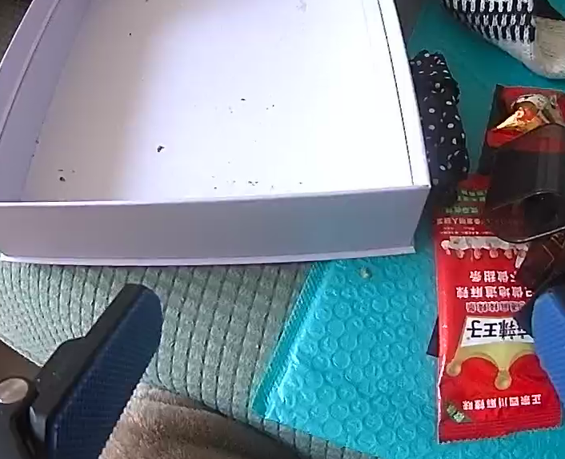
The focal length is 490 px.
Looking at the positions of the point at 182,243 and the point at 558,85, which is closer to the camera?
the point at 182,243

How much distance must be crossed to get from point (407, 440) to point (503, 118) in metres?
0.172

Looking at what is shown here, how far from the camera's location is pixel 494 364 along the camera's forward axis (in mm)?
204

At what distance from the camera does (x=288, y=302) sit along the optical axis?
239 mm

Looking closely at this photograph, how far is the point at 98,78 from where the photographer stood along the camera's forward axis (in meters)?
0.304

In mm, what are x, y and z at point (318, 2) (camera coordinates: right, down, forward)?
(23, -160, 322)

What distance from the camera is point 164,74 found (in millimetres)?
300

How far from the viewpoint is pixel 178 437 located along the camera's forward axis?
216 mm

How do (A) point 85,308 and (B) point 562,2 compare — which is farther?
(B) point 562,2

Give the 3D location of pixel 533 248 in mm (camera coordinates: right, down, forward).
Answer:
(120, 13, 218)

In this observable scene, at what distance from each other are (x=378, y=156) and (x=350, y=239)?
61 millimetres

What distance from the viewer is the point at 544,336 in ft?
0.343

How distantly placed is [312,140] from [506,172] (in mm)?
107

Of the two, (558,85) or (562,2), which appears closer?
(558,85)

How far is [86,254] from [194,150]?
0.084 m

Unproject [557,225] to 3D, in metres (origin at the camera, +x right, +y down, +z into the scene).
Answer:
(0.128, 0.002, 0.207)

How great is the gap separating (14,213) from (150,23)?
18.5 cm

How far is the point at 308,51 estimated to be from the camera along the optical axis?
0.987 feet

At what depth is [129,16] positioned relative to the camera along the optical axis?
330 millimetres

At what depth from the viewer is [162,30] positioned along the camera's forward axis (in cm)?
32.0

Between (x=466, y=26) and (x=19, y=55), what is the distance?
299mm

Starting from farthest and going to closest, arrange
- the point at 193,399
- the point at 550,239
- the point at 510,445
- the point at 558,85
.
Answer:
the point at 558,85, the point at 193,399, the point at 550,239, the point at 510,445

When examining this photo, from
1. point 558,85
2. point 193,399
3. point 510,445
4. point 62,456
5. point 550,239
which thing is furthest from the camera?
point 558,85
